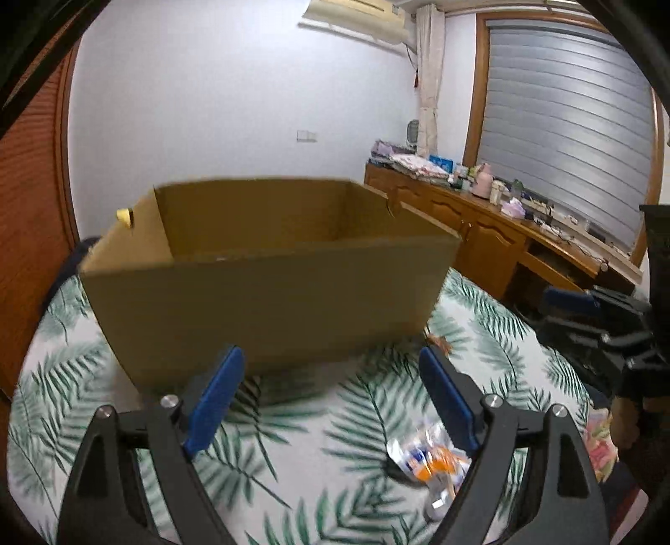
The real-world distance between the open brown cardboard box at column 260, row 285 and the point at column 300, row 429 is approximately 11.5 centimeters.
The camera sees the open brown cardboard box at column 260, row 285 at a depth of 15.5 centimeters.
Along the camera's viewing axis, the wooden dresser at column 494, row 235 is 120.5 centimeters out.
The camera is separated from the point at column 440, row 147 by 184.0 centimeters.
When the point at column 533, row 248 and the point at column 289, row 325 are compared by distance to the camera, the closer is the point at column 289, row 325.
